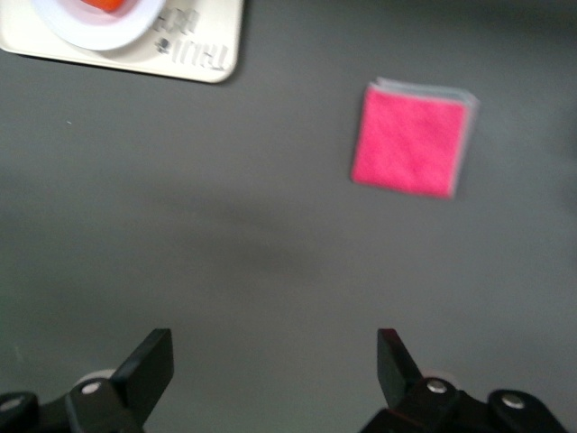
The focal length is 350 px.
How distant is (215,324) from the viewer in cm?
54.2

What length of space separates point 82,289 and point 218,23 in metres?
0.469

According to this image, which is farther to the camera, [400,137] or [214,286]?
[214,286]

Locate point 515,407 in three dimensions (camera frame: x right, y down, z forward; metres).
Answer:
(0.060, 0.051, 0.093)

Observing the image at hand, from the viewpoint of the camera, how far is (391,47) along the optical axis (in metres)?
0.408

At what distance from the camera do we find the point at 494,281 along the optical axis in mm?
440

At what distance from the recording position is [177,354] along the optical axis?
1.869 feet

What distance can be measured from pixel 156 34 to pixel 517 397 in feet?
1.728

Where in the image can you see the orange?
(105, 4)

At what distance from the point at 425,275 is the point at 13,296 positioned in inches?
27.46

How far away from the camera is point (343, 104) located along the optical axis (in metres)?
0.433

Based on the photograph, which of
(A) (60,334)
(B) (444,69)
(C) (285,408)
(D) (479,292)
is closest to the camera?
(B) (444,69)

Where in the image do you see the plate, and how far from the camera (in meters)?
(89, 32), 0.480 meters

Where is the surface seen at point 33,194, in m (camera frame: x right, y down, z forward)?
(-0.420, -0.038, 0.564)

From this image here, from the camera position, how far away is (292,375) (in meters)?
0.531

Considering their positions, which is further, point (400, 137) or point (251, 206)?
point (251, 206)

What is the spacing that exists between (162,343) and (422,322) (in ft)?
1.348

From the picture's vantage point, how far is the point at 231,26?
43.7 centimetres

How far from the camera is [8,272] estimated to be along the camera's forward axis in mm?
609
